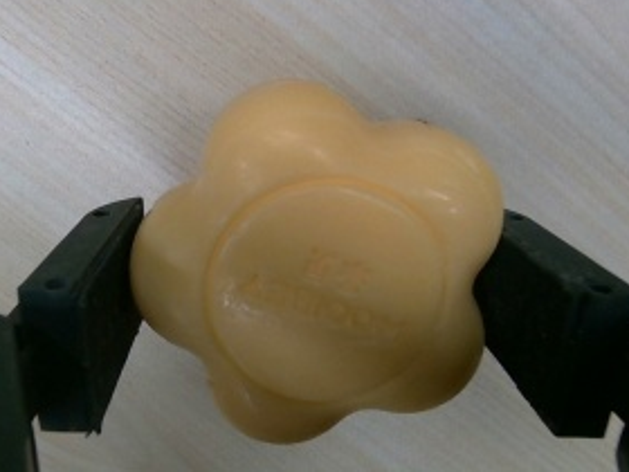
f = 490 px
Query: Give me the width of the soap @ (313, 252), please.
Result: 2.3 in
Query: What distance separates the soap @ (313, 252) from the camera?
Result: 2.8 in
